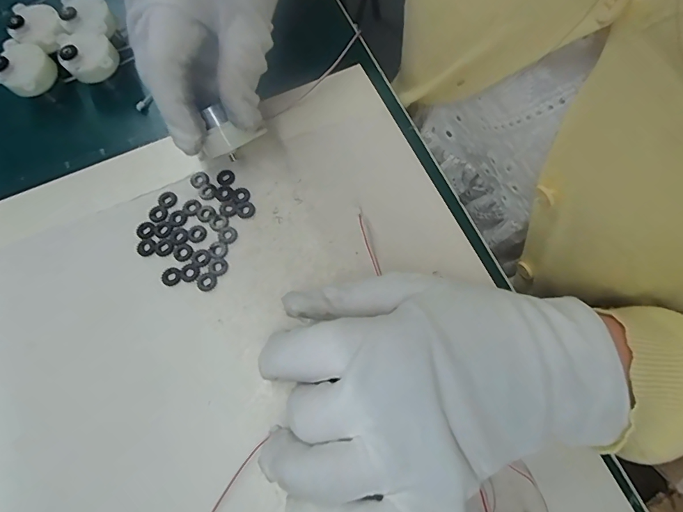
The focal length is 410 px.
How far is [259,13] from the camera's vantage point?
0.228m

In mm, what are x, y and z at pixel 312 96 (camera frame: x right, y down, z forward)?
(-18, -107, 277)

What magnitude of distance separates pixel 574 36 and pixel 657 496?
0.850 feet

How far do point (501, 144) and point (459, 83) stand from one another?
0.040 meters

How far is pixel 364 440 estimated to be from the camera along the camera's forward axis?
0.157m

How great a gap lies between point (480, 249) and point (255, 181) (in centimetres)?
14.0

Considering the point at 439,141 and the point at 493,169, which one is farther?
the point at 439,141

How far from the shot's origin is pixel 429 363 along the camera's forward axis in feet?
0.513

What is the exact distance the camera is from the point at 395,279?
19.8cm

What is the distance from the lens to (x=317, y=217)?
24.6 centimetres

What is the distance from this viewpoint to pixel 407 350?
0.159m

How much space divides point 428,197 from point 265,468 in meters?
0.168

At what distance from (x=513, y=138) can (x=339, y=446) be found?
0.166 m

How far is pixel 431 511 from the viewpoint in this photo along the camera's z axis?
5.87 inches

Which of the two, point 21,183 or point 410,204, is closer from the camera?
point 410,204

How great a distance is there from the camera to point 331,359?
0.169 metres

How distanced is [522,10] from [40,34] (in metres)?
0.294

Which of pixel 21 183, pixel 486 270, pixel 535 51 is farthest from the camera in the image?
pixel 21 183

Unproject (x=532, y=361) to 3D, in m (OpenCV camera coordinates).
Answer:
(0.078, 0.043, 0.163)

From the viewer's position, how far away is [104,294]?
242 millimetres

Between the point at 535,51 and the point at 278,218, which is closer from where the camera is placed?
the point at 535,51

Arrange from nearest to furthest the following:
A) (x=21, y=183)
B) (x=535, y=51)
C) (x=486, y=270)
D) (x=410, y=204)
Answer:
1. (x=535, y=51)
2. (x=486, y=270)
3. (x=410, y=204)
4. (x=21, y=183)

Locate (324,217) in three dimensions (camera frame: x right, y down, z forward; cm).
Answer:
(-1.0, -2.3, 24.5)
